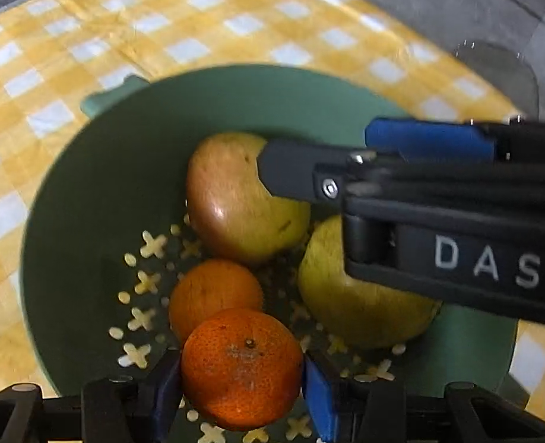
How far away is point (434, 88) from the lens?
0.36 meters

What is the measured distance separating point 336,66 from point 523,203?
12.07 inches

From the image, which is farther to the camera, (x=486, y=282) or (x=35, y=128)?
(x=35, y=128)

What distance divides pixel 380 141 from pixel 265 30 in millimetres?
235

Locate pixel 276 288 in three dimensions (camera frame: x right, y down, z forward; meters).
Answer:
(0.002, 0.035, 0.232)

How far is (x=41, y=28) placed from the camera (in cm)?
34.5

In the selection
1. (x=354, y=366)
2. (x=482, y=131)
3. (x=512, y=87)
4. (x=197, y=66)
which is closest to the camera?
(x=482, y=131)

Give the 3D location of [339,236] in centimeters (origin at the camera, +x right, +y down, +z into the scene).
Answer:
(3.0, 0.6, 19.7)

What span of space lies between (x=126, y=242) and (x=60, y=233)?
5.7 cm

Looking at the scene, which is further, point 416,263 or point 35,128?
point 35,128

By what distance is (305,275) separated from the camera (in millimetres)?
206

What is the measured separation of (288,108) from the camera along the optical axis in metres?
0.23

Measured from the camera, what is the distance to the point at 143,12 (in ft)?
1.21

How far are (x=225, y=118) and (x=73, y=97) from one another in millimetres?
149

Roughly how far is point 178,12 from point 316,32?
12.7cm

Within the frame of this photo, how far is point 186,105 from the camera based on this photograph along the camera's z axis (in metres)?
0.21

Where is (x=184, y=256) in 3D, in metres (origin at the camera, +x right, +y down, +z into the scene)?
(-0.048, 0.019, 0.240)

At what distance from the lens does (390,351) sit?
0.21 meters

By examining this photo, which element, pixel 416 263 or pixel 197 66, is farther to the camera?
pixel 197 66

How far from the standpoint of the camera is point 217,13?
37.6 centimetres

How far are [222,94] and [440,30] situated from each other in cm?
130.1

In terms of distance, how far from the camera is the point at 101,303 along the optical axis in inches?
7.64

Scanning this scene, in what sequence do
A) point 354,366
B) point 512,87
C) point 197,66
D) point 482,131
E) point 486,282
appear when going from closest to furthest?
1. point 486,282
2. point 482,131
3. point 354,366
4. point 197,66
5. point 512,87
